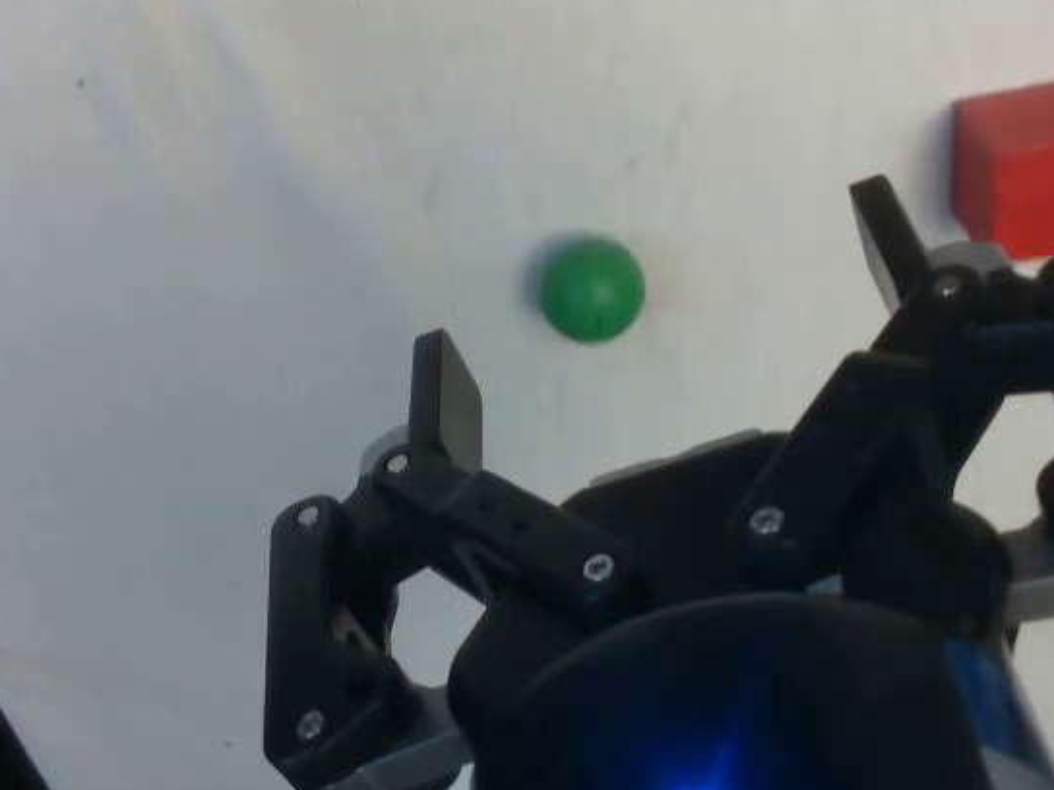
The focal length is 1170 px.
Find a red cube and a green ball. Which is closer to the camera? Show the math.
Red cube: pixel (1043, 155), depth ≈ 42.3 cm
Green ball: pixel (589, 287), depth ≈ 46.8 cm
Compare the depths: 42.3 < 46.8
Answer: red cube
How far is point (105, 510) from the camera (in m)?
0.589
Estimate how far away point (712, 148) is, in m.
0.470
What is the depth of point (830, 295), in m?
0.512
